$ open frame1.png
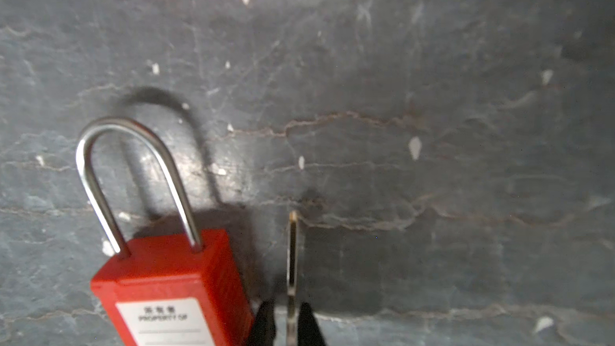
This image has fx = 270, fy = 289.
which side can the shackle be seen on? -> left
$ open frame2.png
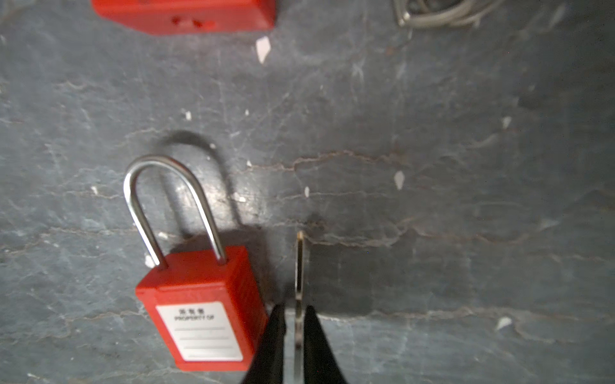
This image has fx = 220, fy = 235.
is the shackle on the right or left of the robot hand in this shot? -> left
